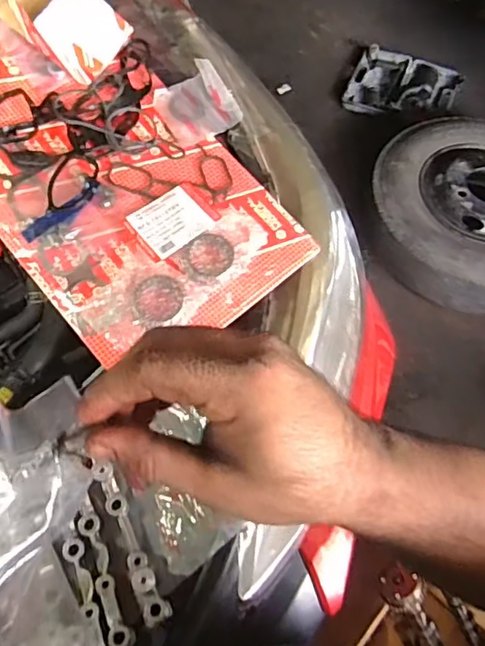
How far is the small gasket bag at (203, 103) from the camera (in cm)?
72.8
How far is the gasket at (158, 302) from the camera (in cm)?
61.7
